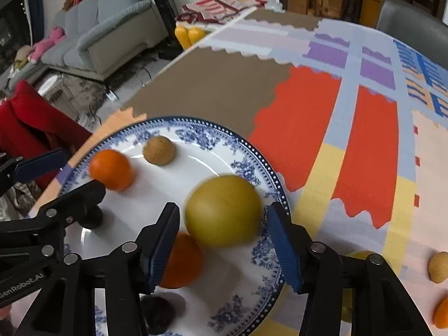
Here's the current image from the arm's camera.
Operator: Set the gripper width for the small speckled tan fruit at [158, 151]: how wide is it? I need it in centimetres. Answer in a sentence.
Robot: The true width of the small speckled tan fruit at [158, 151] is 2.8 cm.
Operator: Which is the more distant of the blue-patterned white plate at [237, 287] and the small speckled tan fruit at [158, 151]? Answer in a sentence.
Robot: In this photo, of the blue-patterned white plate at [237, 287] and the small speckled tan fruit at [158, 151], the more distant one is the small speckled tan fruit.
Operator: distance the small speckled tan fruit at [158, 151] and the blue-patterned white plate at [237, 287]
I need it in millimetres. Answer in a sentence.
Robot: The Euclidean distance from the small speckled tan fruit at [158, 151] to the blue-patterned white plate at [237, 287] measures 121 mm.
